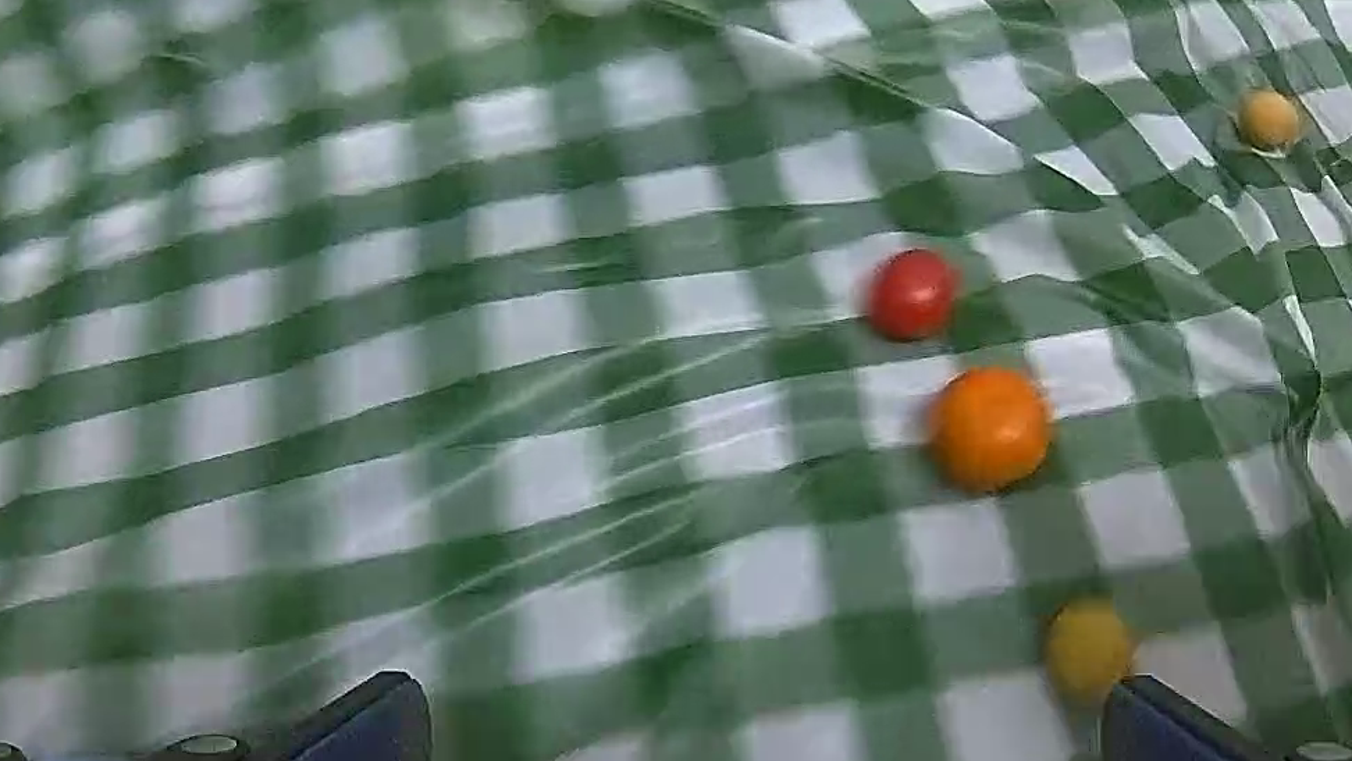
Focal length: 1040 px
Going by the picture, should the small yellow fruit seen at <1091, 644> be shifted left or right to make it more off-centre?
Right

If the camera swivels sideways, in which direction, left or right, is the red fruit seen at <913, 292> lost before it is ever centred?
Left

